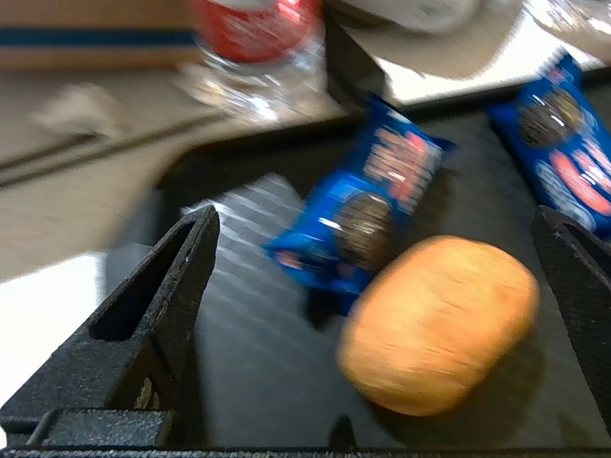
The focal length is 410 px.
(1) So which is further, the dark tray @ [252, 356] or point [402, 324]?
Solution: dark tray @ [252, 356]
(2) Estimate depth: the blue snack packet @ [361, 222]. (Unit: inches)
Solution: 7.6
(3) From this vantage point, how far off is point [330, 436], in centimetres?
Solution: 19.2
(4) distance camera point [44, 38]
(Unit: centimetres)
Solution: 26.3
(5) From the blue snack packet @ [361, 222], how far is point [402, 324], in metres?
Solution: 0.057
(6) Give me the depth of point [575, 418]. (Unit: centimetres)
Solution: 18.3
